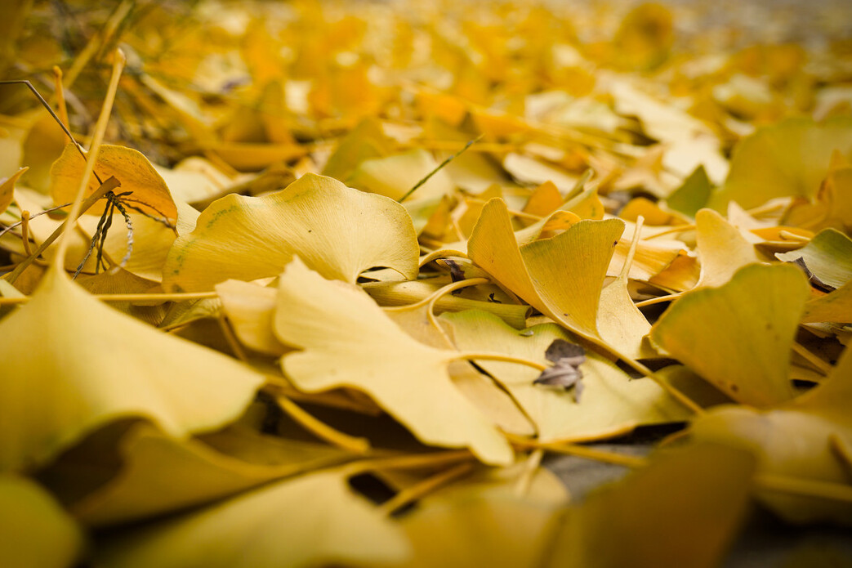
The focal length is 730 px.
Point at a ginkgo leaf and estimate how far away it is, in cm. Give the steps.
Location: (182, 475)
Endpoints: (52, 487), (346, 454)
Span in the image = sqrt((346 - 52)**2 + (487 - 454)**2) = 296 px
True span ~ 4.7 cm
Distance from the camera = focal length * true span / span in the image = 730 * 4.7 / 296 = 11.6 cm
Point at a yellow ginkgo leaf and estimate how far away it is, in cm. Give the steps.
Location: (291, 233)
Endpoints: (171, 248), (410, 223)
Span in the image = sqrt((410 - 171)**2 + (248 - 223)**2) = 240 px
True span ~ 5.7 cm
Distance from the camera = focal length * true span / span in the image = 730 * 5.7 / 240 = 17.3 cm
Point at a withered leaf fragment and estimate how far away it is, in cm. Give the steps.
Location: (563, 367)
Endpoints: (562, 338), (576, 401)
Span in the image = sqrt((576 - 562)**2 + (401 - 338)**2) = 65 px
True span ~ 1.4 cm
Distance from the camera = focal length * true span / span in the image = 730 * 1.4 / 65 = 15.7 cm
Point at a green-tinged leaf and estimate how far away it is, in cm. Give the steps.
Location: (738, 332)
Endpoints: (670, 355), (805, 301)
Span in the image = sqrt((805 - 670)**2 + (355 - 301)**2) = 145 px
True span ~ 2.9 cm
Distance from the camera = focal length * true span / span in the image = 730 * 2.9 / 145 = 14.6 cm
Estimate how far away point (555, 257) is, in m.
0.178
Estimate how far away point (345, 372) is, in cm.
13.7
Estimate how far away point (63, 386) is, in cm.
11.9
